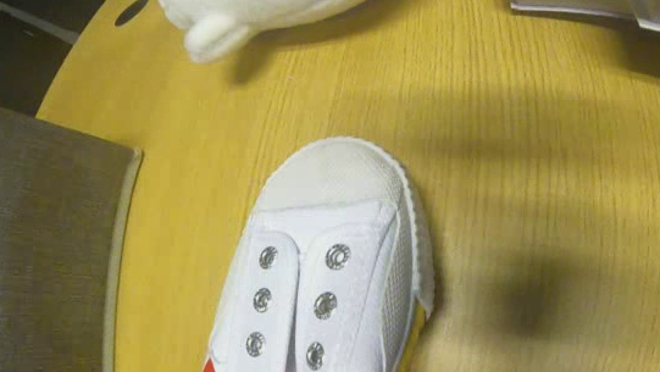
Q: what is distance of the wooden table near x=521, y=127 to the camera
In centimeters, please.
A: 17.0 centimeters
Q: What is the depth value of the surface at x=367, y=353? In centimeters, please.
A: 10.7 centimeters
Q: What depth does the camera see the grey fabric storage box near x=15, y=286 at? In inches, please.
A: 7.5 inches
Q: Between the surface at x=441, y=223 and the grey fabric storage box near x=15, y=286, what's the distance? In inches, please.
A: 9.9 inches
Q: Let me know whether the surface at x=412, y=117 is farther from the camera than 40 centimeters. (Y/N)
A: N
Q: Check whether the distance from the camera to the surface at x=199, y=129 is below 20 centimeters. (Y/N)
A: N
